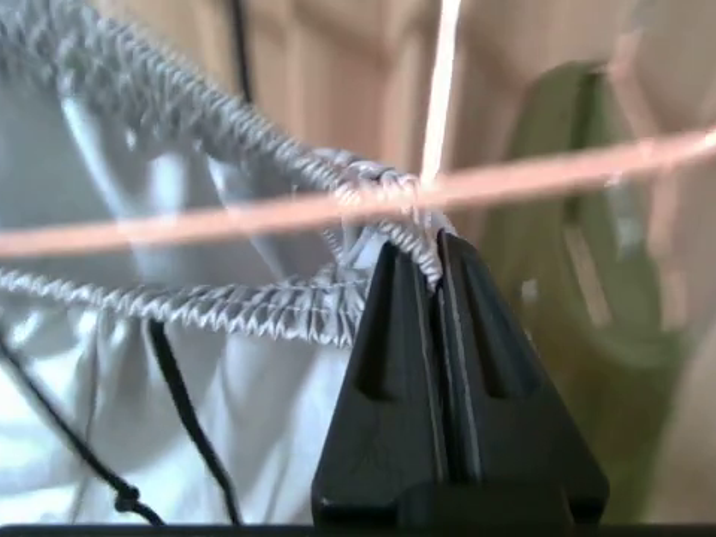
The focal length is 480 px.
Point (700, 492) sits 76.7 cm from the camera.
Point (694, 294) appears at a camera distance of 58.1 cm.
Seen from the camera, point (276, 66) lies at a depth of 70.3 cm.
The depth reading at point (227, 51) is 69.3 cm.
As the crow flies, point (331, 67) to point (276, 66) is 11.9 cm.
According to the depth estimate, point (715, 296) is 56.8 cm from the camera.
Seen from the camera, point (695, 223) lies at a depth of 52.9 cm.
